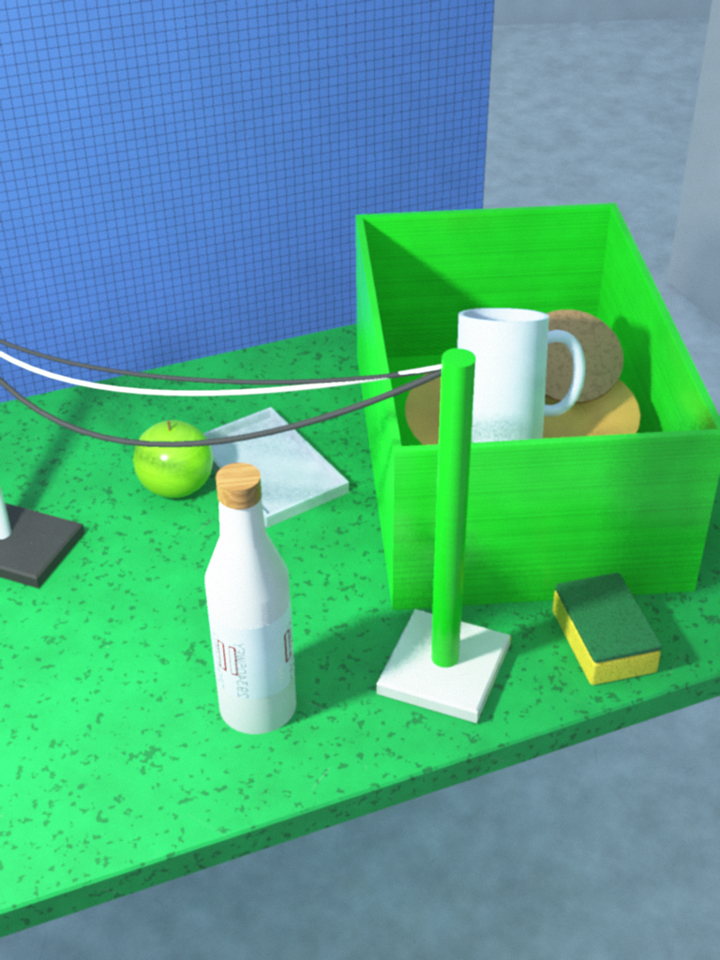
Input: Check if the tray near (279, 466) is closer to camera than the mug near (514, 371).
Output: no
Input: Camera distance of the sponge near (606, 628) (cm)?
Output: It's 105.5 cm away.
Input: Depth reading at the spot at (169, 474) (cm)?
Output: 119.2 cm, roughly.
Input: Estimate the distance from the camera to the spot at (708, 490). I need it in cm.
Output: Its depth is about 106.0 cm.
